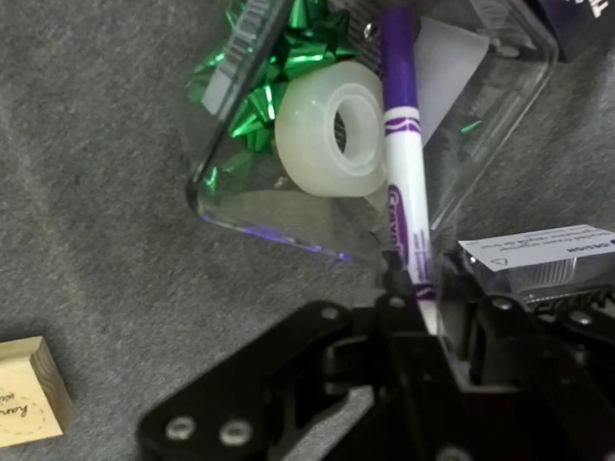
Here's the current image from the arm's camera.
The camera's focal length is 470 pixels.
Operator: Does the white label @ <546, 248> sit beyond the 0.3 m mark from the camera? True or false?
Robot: False
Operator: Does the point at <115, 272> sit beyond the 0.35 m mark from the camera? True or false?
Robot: False
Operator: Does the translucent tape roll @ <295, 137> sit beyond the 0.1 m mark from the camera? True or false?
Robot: True
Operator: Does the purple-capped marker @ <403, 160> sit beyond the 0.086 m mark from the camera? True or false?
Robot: True
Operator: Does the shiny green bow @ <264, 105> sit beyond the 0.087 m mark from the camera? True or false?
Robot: True
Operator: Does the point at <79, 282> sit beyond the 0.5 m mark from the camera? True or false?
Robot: False
